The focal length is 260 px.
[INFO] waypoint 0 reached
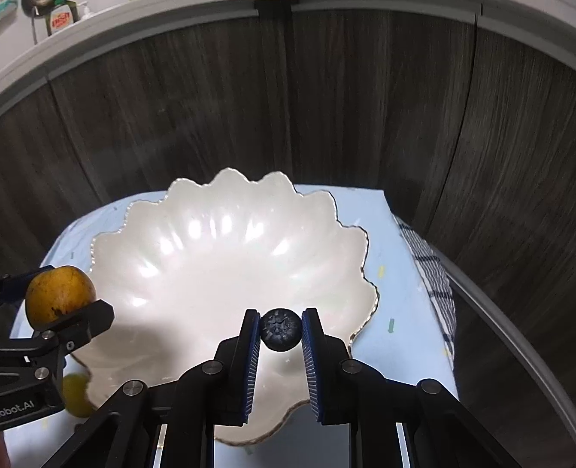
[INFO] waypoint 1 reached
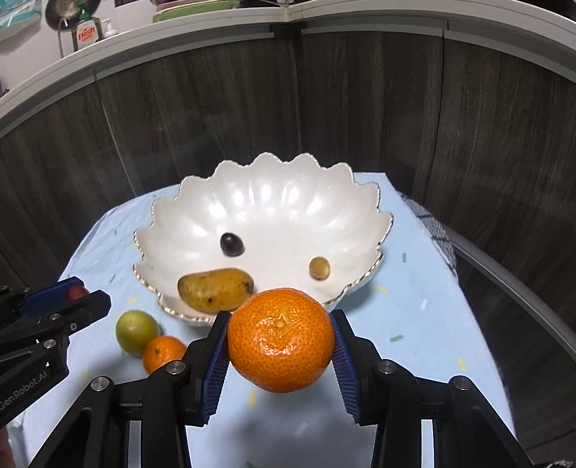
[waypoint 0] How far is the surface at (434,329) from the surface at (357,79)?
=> About 34.5cm apart.
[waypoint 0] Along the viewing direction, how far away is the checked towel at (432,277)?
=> Maybe 26.1cm.
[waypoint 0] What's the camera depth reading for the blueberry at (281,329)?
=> Looks like 11.5cm.
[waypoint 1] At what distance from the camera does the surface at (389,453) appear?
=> Its depth is about 4.0cm.
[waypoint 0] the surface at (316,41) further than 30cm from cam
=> Yes.
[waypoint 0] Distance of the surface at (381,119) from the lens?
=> Close to 33.7cm.
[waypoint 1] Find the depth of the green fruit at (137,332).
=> Estimated at 20.7cm.
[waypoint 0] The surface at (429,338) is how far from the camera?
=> 20.6cm, roughly.
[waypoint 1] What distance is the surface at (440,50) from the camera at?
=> Roughly 26.2cm from the viewpoint.
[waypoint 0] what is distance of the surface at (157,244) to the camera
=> About 28.7cm from the camera.
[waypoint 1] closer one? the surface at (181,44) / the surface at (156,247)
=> The surface at (156,247) is closest.
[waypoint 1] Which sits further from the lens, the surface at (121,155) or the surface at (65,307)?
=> Probably the surface at (121,155).
